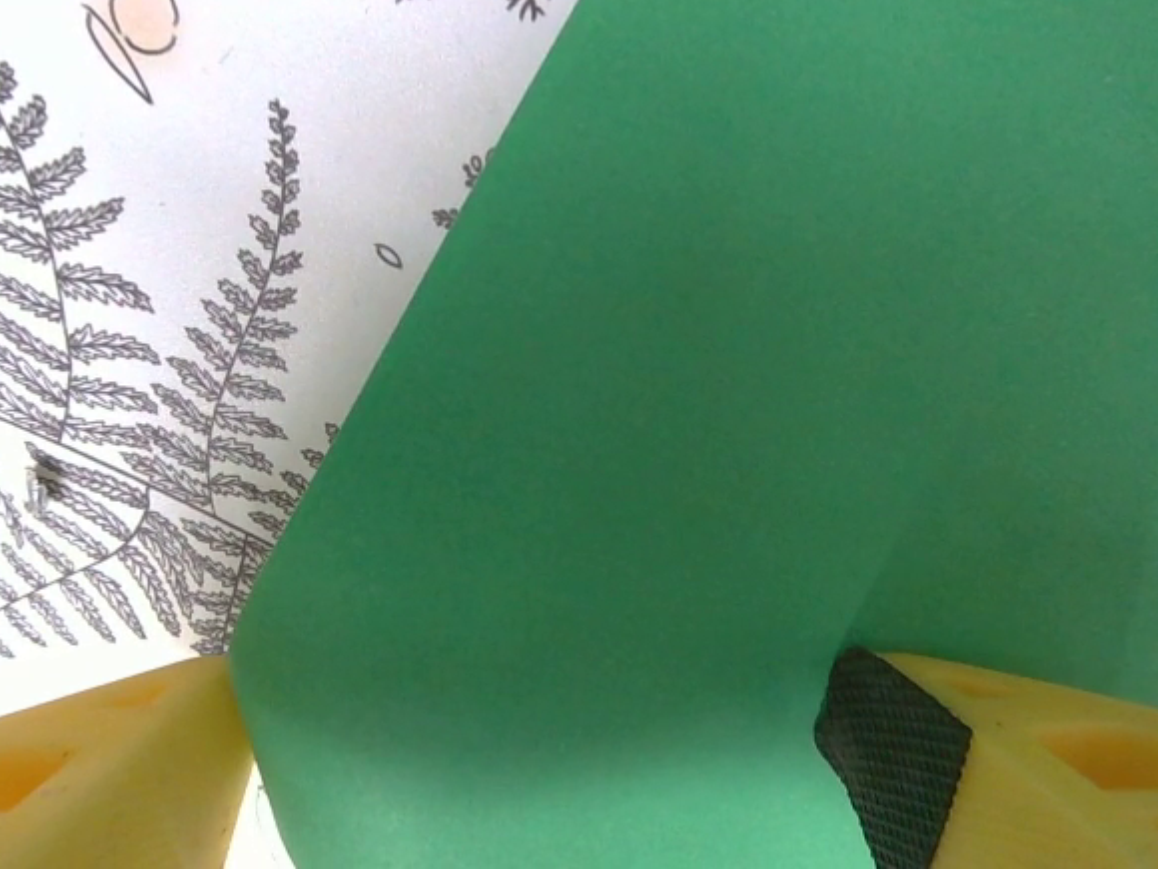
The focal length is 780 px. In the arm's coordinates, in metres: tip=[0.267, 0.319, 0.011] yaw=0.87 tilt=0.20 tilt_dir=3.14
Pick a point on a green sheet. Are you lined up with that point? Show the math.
Green sheet: at (783, 360)
Going straight down, the gripper lands at: (557, 683)
Gap right in the image ≈ 0.023 m
Gap up in the image ≈ 0.041 m
Image right, in the arm's axes = (cos(yaw), sin(yaw)) = (cos(0.87), sin(0.87)) = (0.645, 0.764)
Image up, in the arm's axes = (-sin(yaw), cos(yaw)) = (-0.764, 0.645)
Move = gap right · image right + gap up · image up = 0.023 · (0.645, 0.764) + 0.041 · (-0.764, 0.645) = (-0.016, 0.044) m
Goal = tip + move = (0.267, 0.319) + (-0.016, 0.044) = (0.251, 0.363) m
Distance to move = √((-0.016)² + 0.044²) = 0.047 m
Lined up (within 0.02 m)? 0.047 ≥ 0.02, so no
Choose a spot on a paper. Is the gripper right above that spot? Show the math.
Paper: at (202, 140)
Going straight down, the gripper lands at: (557, 683)
Gap right in the image ≈ -0.036 m
Gap up in the image ≈ 0.063 m
Image right, in the arm's axes = (cos(yaw), sin(yaw)) = (cos(0.87), sin(0.87)) = (0.645, 0.764)
Image up, in the arm's axes = (-sin(yaw), cos(yaw)) = (-0.764, 0.645)
Move = gap right · image right + gap up · image up = -0.036 · (0.645, 0.764) + 0.063 · (-0.764, 0.645) = (-0.071, 0.013) m
Goal = tip + move = (0.267, 0.319) + (-0.071, 0.013) = (0.196, 0.332) m
Distance to move = √((-0.071)² + 0.013²) = 0.072 m
Lined up (within 0.02 m)? 0.072 ≥ 0.02, so no
